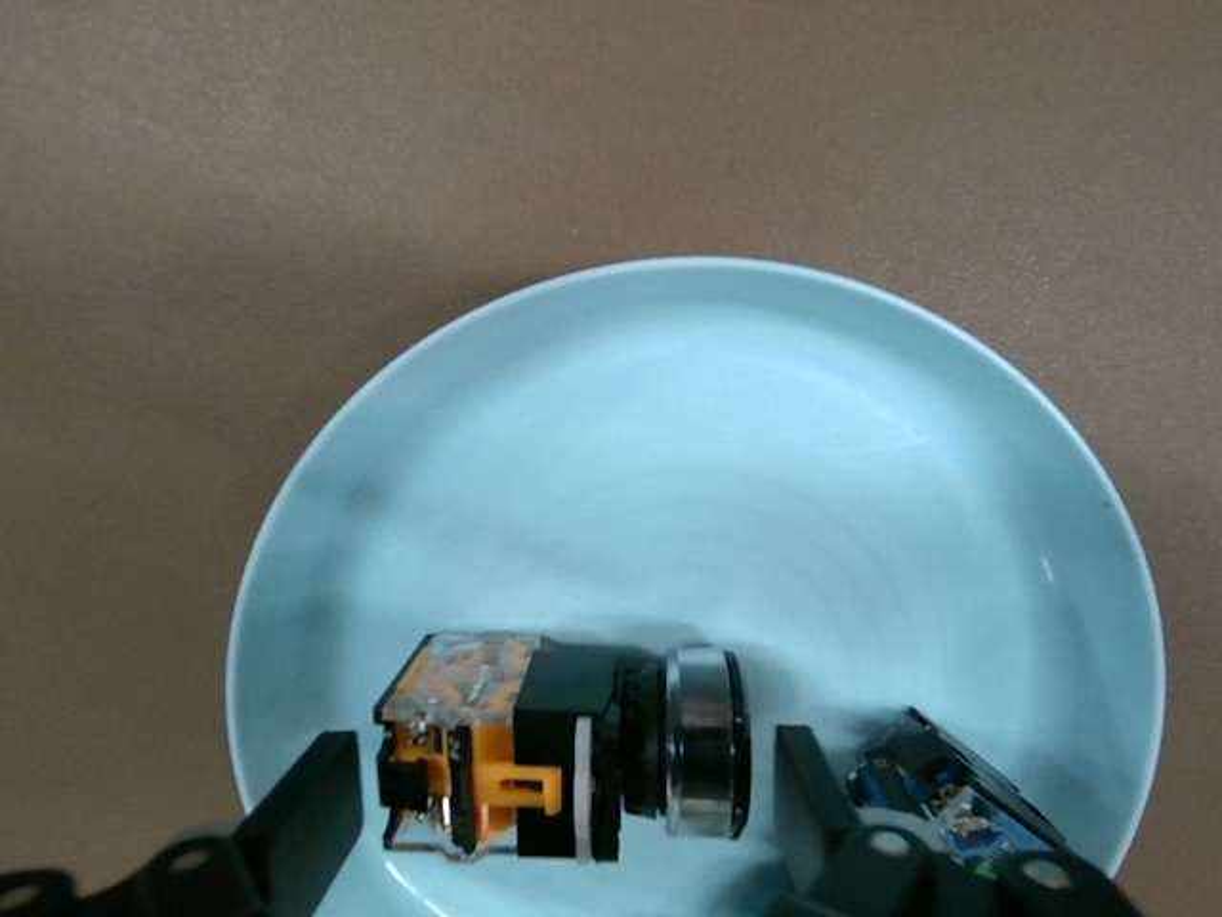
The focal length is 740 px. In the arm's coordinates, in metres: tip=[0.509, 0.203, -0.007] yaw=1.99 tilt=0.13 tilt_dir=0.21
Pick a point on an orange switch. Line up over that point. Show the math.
Orange switch: pixel (564, 753)
Where the gripper would land: (570, 746)
Gap right in the image ≈ 0.002 m
Gap up in the image ≈ 0.020 m
Image right, in the arm's axes = (cos(yaw), sin(yaw)) = (cos(1.99), sin(1.99)) = (-0.407, 0.913)
Image up, in the arm's axes = (-sin(yaw), cos(yaw)) = (-0.913, -0.407)
Move = gap right * image right + gap up * image up = 0.002 * (-0.407, 0.913) + 0.020 * (-0.913, -0.407) = (-0.019, -0.006) m
New position = tip + move = (0.509, 0.203) + (-0.019, -0.006) = (0.490, 0.197) m
Distance to move = sqrt((-0.019)^2 + (-0.006)^2) = 0.01992 m
Lined up before moving (within 0.02 m)? 0.01992 < 0.02, so yes
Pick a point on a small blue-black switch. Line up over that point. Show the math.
Small blue-black switch: pixel (944, 803)
Where the gripper would land: (570, 746)
Gap right in the image ≈ 0.076 m
Gap up in the image ≈ 0.000 m
Image right, in the arm's axes = (cos(yaw), sin(yaw)) = (cos(1.99), sin(1.99)) = (-0.407, 0.913)
Image up, in the arm's axes = (-sin(yaw), cos(yaw)) = (-0.913, -0.407)
Move = gap right * image right + gap up * image up = 0.076 * (-0.407, 0.913) + 0.000 * (-0.913, -0.407) = (-0.031, 0.069) m
New position = tip + move = (0.509, 0.203) + (-0.031, 0.069) = (0.478, 0.272) m
Distance to move = sqrt((-0.031)^2 + 0.069^2) = 0.076 m
Lined up before moving (within 0.02 m)? 0.076 >= 0.02, so no
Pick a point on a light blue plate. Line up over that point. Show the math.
Light blue plate: pixel (764, 497)
Where the gripper would land: (570, 746)
Gap right in the image ≈ 0.042 m
Gap up in the image ≈ 0.056 m
Image right, in the arm's axes = (cos(yaw), sin(yaw)) = (cos(1.99), sin(1.99)) = (-0.407, 0.913)
Image up, in the arm's axes = (-sin(yaw), cos(yaw)) = (-0.913, -0.407)
Move = gap right * image right + gap up * image up = 0.042 * (-0.407, 0.913) + 0.056 * (-0.913, -0.407) = (-0.068, 0.016) m
New position = tip + move = (0.509, 0.203) + (-0.068, 0.016) = (0.441, 0.219) m
Distance to move = sqrt((-0.068)^2 + 0.016^2) = 0.070 m
Lined up before moving (within 0.02 m)? 0.070 >= 0.02, so no
